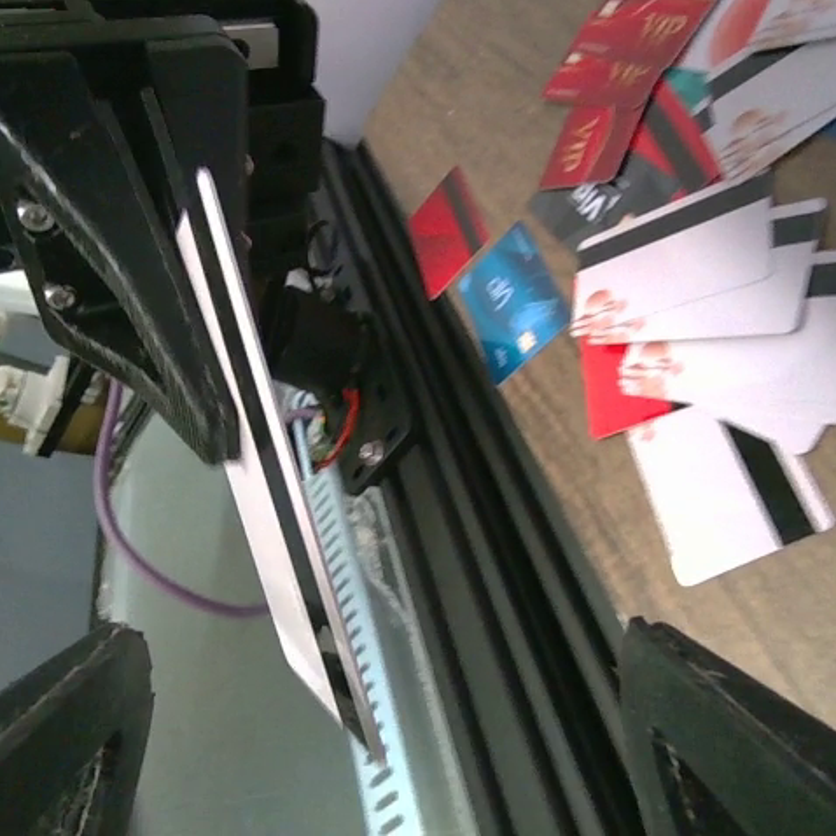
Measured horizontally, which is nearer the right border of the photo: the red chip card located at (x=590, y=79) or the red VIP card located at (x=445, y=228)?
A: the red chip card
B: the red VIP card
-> A
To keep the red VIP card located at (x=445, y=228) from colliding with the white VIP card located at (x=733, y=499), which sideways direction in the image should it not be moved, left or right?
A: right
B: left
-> A
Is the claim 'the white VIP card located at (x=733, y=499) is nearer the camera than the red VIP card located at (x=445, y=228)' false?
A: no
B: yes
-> A
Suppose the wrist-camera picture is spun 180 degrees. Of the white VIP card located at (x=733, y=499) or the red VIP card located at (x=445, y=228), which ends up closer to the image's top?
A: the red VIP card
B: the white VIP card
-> B
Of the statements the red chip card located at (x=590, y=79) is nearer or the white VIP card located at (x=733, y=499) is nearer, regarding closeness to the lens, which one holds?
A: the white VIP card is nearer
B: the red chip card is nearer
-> A
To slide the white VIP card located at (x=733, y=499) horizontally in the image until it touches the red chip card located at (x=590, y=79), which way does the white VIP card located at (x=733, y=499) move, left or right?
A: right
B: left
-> B
